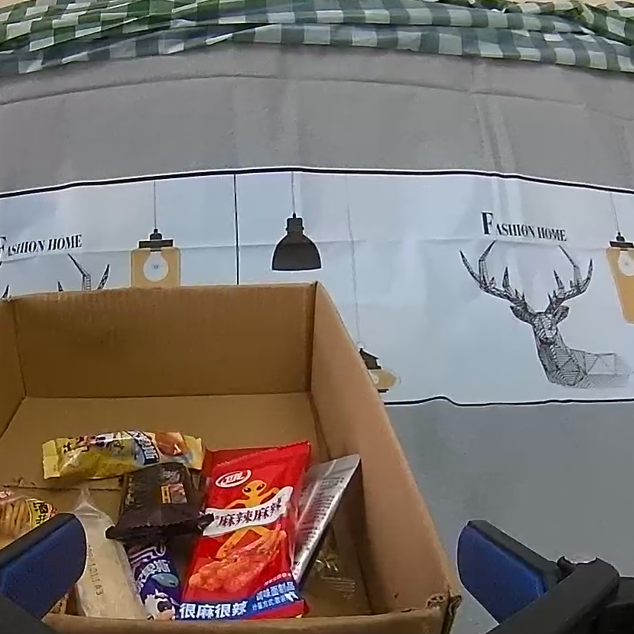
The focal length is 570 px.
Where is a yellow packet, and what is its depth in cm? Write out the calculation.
Pixel: (92, 456)
Opposite edges: (43, 461), (203, 446)
Size in pixels = √((203 − 43)² + (461 − 446)²) = 161 px
True size ≈ 11.7 cm
Depth = focal length × true size / size in pixels = 570 × 11.7 / 161 = 41.4 cm
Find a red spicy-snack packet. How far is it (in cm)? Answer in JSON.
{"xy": [241, 556], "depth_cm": 27.9}
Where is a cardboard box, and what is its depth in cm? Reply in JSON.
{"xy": [249, 366], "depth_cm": 49.9}
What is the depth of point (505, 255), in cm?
64.6
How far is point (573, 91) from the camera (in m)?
0.650
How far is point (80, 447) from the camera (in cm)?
37.9
